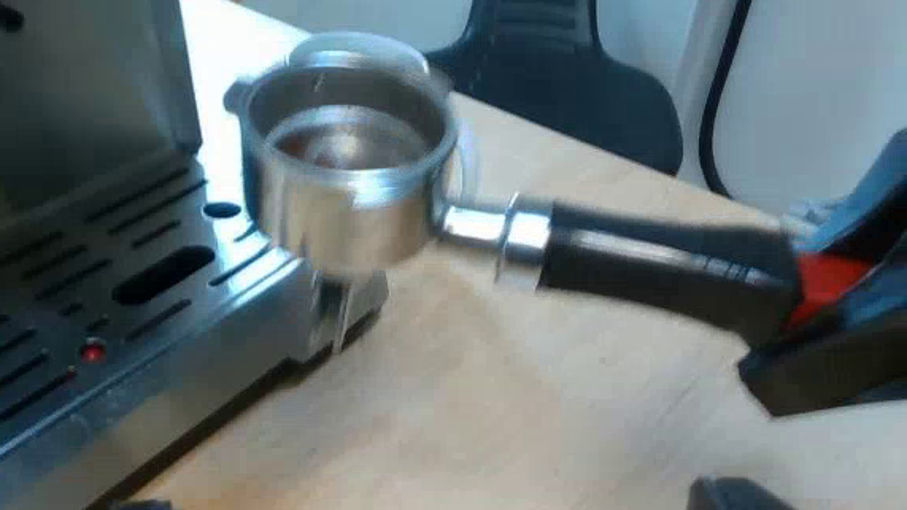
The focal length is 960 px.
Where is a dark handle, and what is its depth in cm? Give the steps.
Position in the image: (728, 277)
Opposite edges: (547, 248), (799, 295)
Apparent size = sqrt((799 - 547)**2 + (295 - 248)**2) = 256 px
True size ~ 6.9 cm
Distance = focal length * true size / apparent size = 960 * 6.9 / 256 = 25.9 cm
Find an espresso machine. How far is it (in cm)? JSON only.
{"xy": [89, 293], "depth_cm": 41.9}
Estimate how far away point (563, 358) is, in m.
0.509
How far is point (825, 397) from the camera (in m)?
0.268
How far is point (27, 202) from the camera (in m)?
0.450
